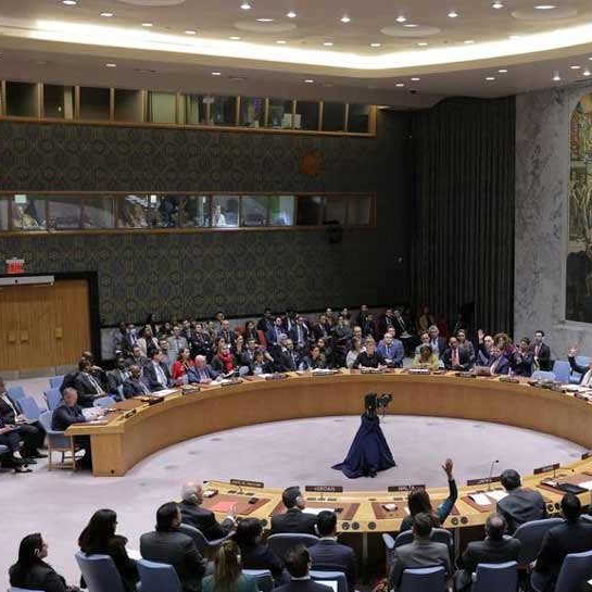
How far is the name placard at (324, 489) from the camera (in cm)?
857.0
